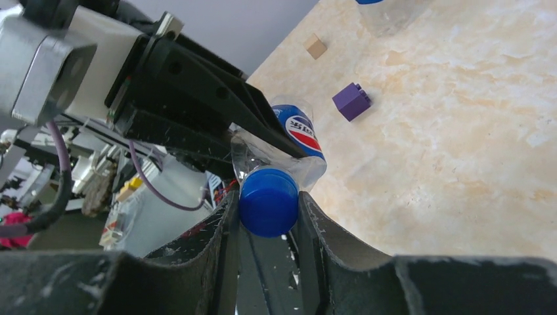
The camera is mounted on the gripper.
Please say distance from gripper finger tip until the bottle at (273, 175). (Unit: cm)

~1.6 cm

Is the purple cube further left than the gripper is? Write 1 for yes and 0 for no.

0

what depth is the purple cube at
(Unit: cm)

~39.8 cm

